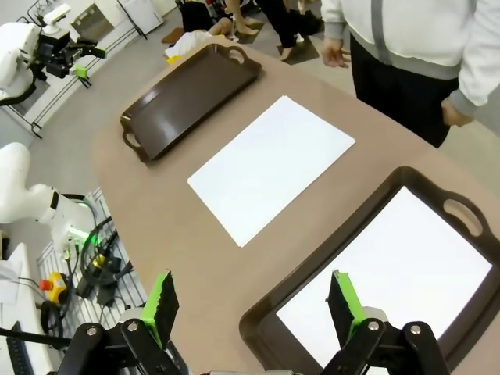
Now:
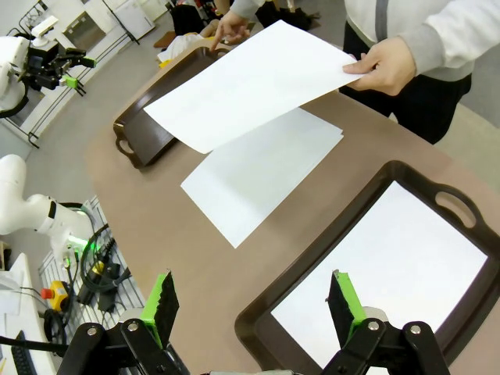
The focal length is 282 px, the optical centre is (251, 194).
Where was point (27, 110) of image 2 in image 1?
[31, 100]
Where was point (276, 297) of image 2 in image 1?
[281, 298]
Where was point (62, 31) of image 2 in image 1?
[70, 22]
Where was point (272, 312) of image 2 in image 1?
[277, 313]
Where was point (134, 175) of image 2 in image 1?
[140, 169]
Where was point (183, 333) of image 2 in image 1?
[184, 331]
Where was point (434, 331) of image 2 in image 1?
[438, 337]
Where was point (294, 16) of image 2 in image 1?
[303, 18]
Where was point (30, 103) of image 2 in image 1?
[36, 92]
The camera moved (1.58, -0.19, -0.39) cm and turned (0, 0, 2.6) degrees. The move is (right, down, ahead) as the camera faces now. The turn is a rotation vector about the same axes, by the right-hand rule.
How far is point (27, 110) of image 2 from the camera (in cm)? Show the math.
Same point in image 1: (31, 100)
Lens distortion: too large to triangulate
Estimated depth ≈ 302.3 cm
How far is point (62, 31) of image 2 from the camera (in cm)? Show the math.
Same point in image 1: (70, 22)
Lens distortion: too large to triangulate
Estimated depth ≈ 275.8 cm
